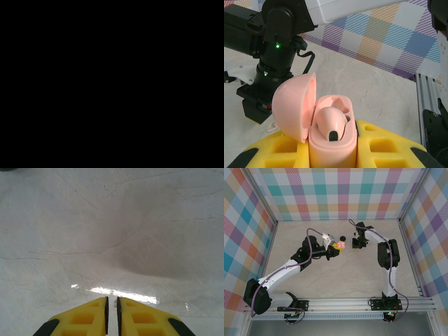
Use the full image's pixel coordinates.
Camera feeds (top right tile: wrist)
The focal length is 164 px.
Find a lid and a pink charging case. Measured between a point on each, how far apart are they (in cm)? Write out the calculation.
Lid: at (291, 106), depth ≈ 6.1 cm
Pink charging case: at (331, 145), depth ≈ 6.0 cm
Offset in the image plane ≈ 2.0 cm
Depth offset = 6.1 - 6.0 = 0.1 cm
Distance = √(offset in the image plane² + depth offset²) = √(2.0² + 0.1²) = 2.0 cm
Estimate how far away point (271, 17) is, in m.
0.21
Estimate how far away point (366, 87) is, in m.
0.55
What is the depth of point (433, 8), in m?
0.25
